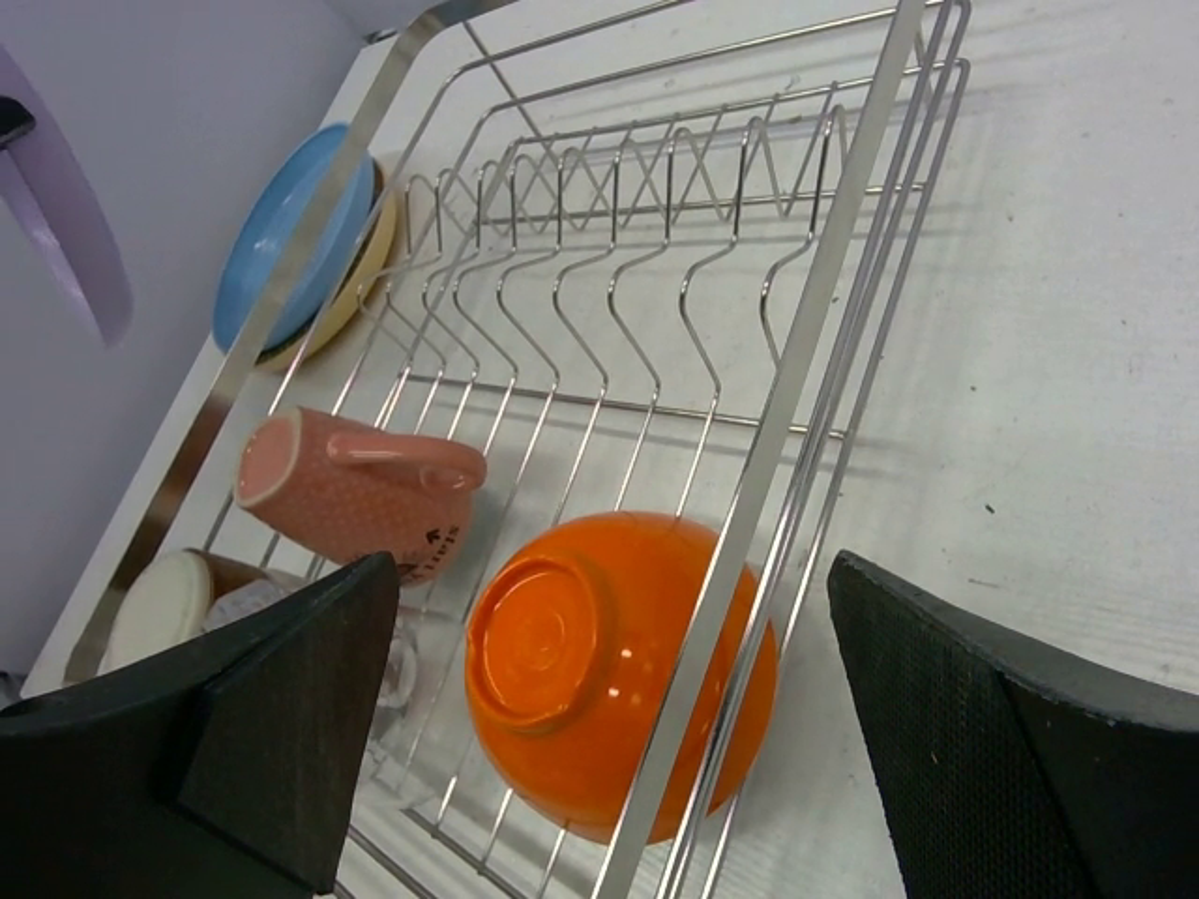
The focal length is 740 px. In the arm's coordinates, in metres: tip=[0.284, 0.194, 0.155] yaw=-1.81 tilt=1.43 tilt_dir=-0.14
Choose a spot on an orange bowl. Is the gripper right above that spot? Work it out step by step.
Orange bowl: at (576, 632)
Where the gripper would land: (695, 599)
Error right in the image ~ -0.053 m
Error up in the image ~ 0.007 m (as if seen from straight overhead; perspective puts the point's pixel below the landing spot)
Image right, in the arm's axes = (cos(yaw), sin(yaw)) = (cos(-1.81), sin(-1.81)) = (-0.237, -0.972)
Image up, in the arm's axes = (-sin(yaw), cos(yaw)) = (0.972, -0.237)
Move = error right * image right + error up * image up = -0.053 * (-0.237, -0.972) + 0.007 * (0.972, -0.237) = (0.019, 0.050) m
New position = tip + move = (0.284, 0.194) + (0.019, 0.050) = (0.303, 0.244) m
Distance to move = sqrt(0.019**2 + 0.050**2) = 0.053 m
Lined up (within 0.02 m)? 0.053 >= 0.02, so no
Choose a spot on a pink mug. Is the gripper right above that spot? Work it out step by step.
Pink mug: at (347, 487)
Where the gripper would land: (695, 599)
Error right in the image ~ -0.162 m
Error up in the image ~ 0.080 m
Image right, in the arm's axes = (cos(yaw), sin(yaw)) = (cos(-1.81), sin(-1.81)) = (-0.237, -0.972)
Image up, in the arm's axes = (-sin(yaw), cos(yaw)) = (0.972, -0.237)
Move = error right * image right + error up * image up = -0.162 * (-0.237, -0.972) + 0.080 * (0.972, -0.237) = (0.116, 0.139) m
New position = tip + move = (0.284, 0.194) + (0.116, 0.139) = (0.400, 0.333) m
Distance to move = sqrt(0.116**2 + 0.139**2) = 0.181 m
Lined up (within 0.02 m)? 0.181 >= 0.02, so no
